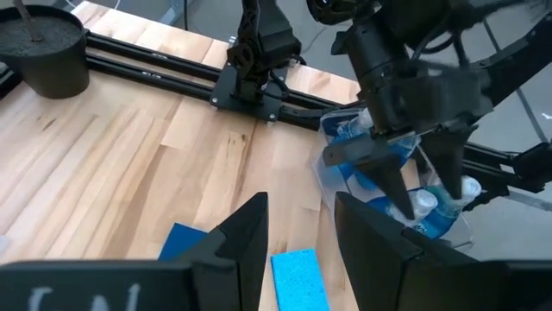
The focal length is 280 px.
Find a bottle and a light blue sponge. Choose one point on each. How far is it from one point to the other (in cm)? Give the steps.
Bottle: at (435, 225), depth ≈ 36.7 cm
Light blue sponge: at (296, 269), depth ≈ 37.8 cm
Difference across the image ≈ 19.5 cm
Depth difference = 37.8 − 36.7 = 1.1 cm
Straight-line distance = √(difference across the image² + depth difference²) = √(19.5² + 1.1²) = 19.5 cm
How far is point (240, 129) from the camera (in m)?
0.505
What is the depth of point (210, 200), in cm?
41.9
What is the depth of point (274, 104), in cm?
52.2
